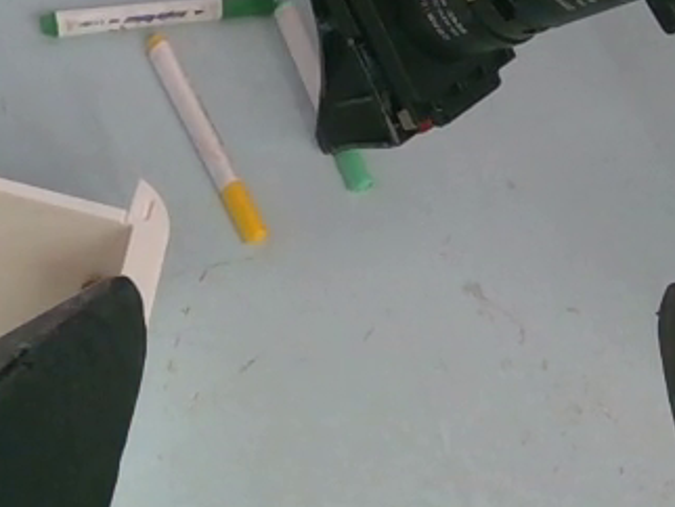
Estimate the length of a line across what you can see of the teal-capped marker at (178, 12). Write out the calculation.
Real size ≈ 12.5 cm
Edges: (40, 26), (278, 2)
Apparent size = √((278 - 40)² + (26 - 2)²) = 239 px
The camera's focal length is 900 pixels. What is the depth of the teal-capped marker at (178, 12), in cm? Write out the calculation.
Depth = focal length · real size / apparent size = 900 · 12.5 / 239 = 47.1 cm
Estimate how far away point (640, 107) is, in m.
0.56
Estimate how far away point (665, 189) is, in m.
0.54
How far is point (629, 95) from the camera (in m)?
0.57
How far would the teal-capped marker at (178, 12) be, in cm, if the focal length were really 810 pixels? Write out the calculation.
Depth = focal length · real size / apparent size = 810 · 12.5 / 239 = 42.4 cm
